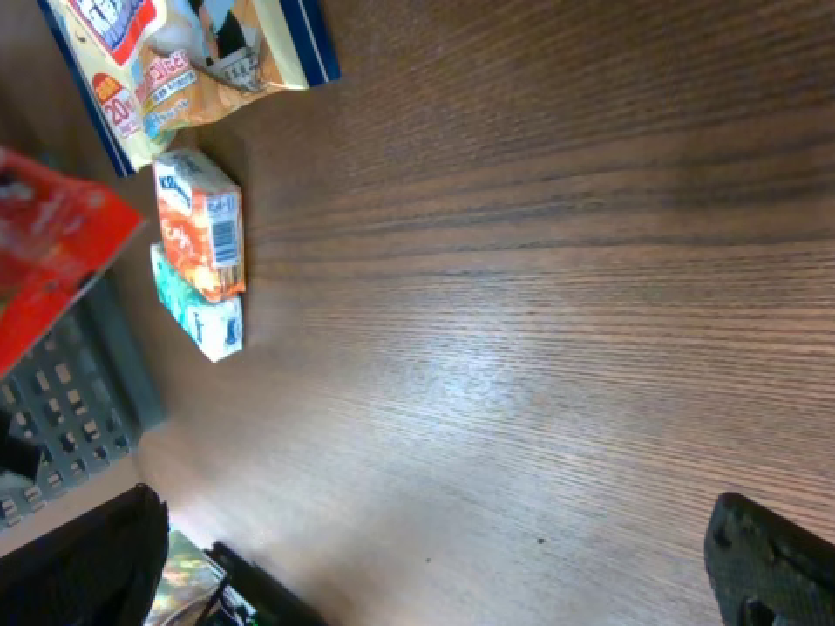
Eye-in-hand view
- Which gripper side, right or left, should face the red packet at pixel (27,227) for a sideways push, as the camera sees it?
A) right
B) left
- B) left
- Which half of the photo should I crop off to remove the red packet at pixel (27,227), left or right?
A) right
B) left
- B) left
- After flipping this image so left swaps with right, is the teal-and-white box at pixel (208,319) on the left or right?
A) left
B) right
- B) right
